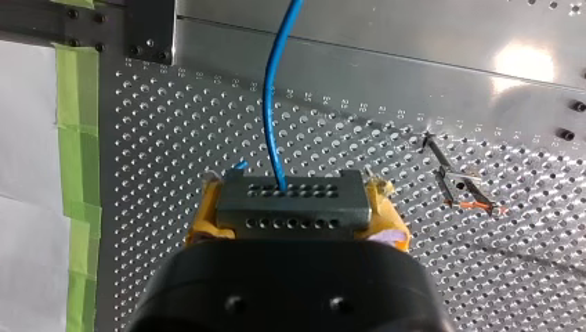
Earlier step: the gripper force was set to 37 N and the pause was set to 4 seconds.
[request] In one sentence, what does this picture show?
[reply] It shows a view past a dark gripper onto a perforated metal surface, with a small dark item on the right and green tape on the left.
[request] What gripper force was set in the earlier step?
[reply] 37 N
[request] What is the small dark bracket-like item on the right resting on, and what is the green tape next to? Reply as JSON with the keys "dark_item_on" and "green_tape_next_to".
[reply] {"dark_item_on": "perforated metal surface", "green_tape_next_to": "white sheet-like area"}
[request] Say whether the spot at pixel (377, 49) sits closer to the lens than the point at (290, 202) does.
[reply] Nope
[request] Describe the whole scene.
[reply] A robot's wrist camera or hand-held gripper looks onto a grey metal surface covered in rows of small holes, with a dark gripper part and yellow-orange pieces at the bottom centre and a blue cable running up from it. A small dark bracket-like item with a bit of orange lies on the surface to the right. Strips of green tape run down the left side beside a white sheet-like area.
